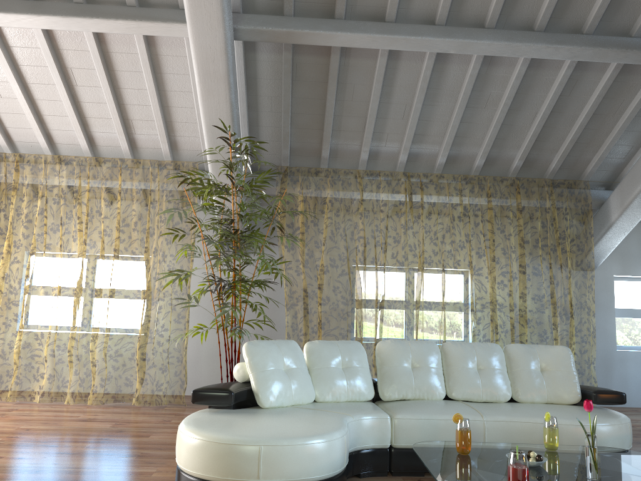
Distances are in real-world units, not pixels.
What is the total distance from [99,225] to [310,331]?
5958mm

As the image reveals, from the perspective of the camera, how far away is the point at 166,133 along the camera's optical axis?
579 centimetres

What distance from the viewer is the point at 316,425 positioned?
2.90 m

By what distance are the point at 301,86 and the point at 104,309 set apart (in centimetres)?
960

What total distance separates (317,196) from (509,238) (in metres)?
4.09

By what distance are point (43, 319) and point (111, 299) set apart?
224 inches

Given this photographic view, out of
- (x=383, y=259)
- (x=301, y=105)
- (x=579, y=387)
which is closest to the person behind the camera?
(x=579, y=387)

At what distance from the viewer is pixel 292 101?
17.9 feet

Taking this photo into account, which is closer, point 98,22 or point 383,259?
point 98,22

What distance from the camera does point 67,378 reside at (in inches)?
507

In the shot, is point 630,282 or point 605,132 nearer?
point 605,132

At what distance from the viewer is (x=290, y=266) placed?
12.3m

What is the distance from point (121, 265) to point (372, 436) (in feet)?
36.9

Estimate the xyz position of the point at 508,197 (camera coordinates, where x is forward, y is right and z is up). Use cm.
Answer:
(1133, 384, 87)

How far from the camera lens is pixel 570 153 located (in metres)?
6.05

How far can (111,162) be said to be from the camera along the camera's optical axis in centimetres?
1353

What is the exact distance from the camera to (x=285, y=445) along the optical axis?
2588mm

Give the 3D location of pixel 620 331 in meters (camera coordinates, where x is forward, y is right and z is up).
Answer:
(7.05, 3.81, -1.16)

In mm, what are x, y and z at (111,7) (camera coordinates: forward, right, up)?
(4524, -1706, 1900)

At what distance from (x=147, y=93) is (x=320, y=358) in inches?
127

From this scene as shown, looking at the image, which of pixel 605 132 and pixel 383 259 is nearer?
pixel 605 132

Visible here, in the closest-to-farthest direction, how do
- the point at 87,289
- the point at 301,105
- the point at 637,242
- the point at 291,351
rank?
the point at 291,351 → the point at 301,105 → the point at 637,242 → the point at 87,289

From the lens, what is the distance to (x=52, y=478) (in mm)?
3106
